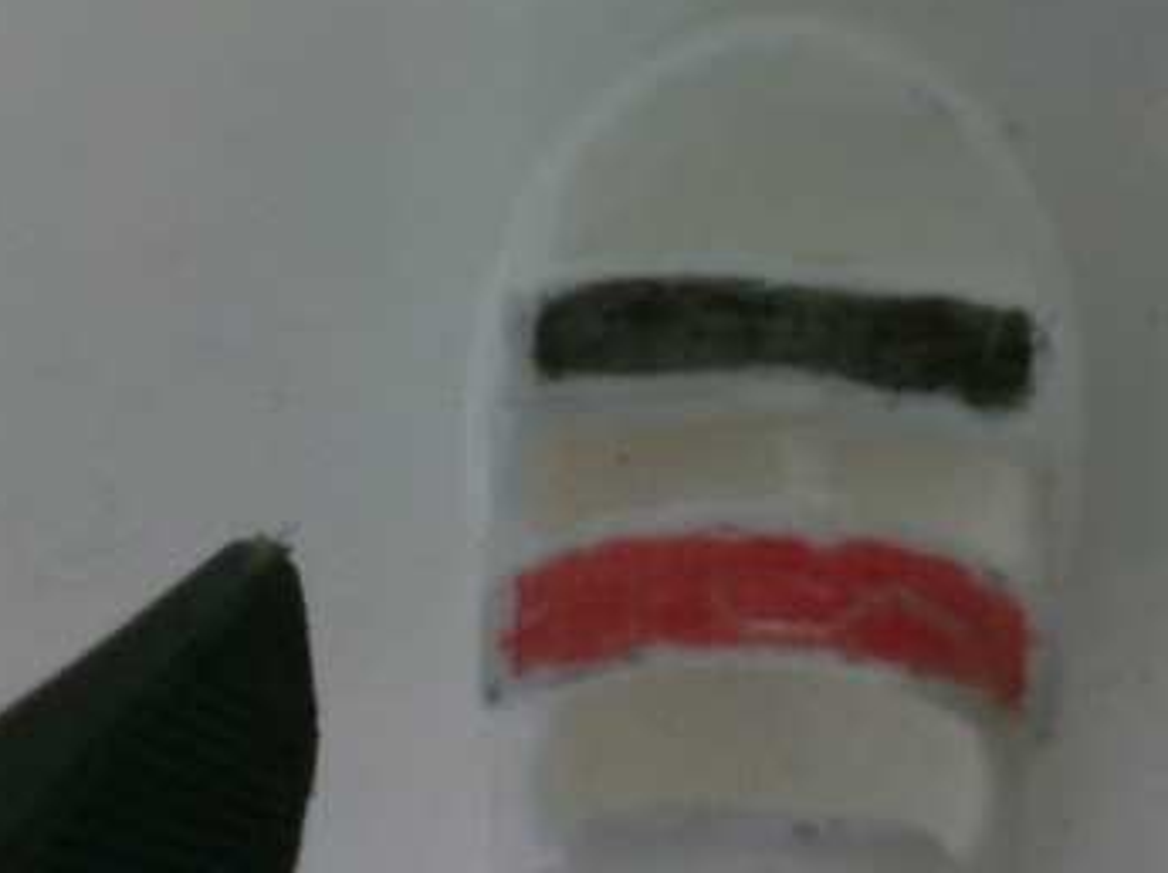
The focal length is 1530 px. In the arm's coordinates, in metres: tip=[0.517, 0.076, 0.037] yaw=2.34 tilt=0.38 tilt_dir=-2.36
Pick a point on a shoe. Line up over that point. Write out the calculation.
Shoe: pixel (770, 468)
Spot straight below the gripper: (755, 678)
Gap right in the picture ~ 0.002 m
Gap up in the picture ~ 0.016 m
Picture right, in the arm's axes = (cos(yaw), sin(yaw)) = (cos(2.34), sin(2.34)) = (-0.696, 0.718)
Picture up, in the arm's axes = (-sin(yaw), cos(yaw)) = (-0.718, -0.696)
Move = gap right * picture right + gap up * picture up = 0.002 * (-0.696, 0.718) + 0.016 * (-0.718, -0.696) = (-0.013, -0.010) m
Goal = tip + move = (0.517, 0.076) + (-0.013, -0.010) = (0.504, 0.066) m
Length of the move = sqrt((-0.013)**2 + (-0.010)**2) = 0.016 m
Lined up before the move (within 0.02 m)? 0.016 < 0.02, so yes
